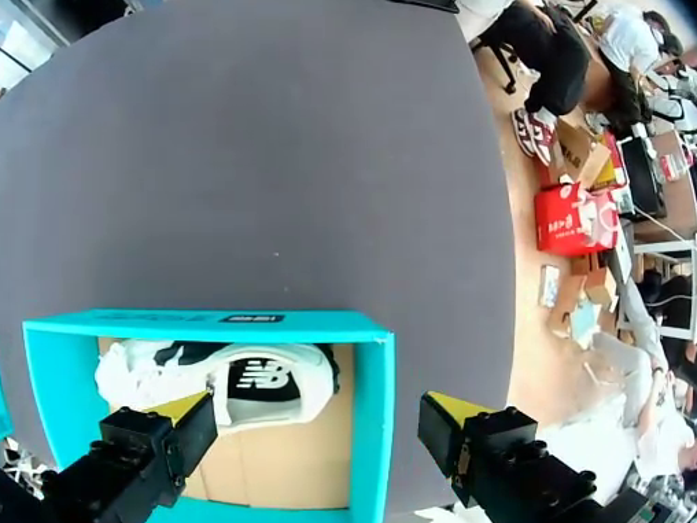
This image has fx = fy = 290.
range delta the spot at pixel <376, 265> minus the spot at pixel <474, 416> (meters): 0.265
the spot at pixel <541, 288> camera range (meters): 1.218
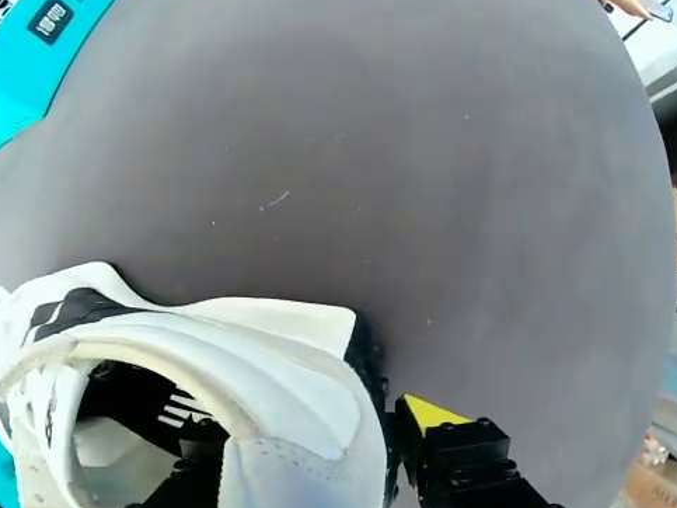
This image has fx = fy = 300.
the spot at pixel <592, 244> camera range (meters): 0.140
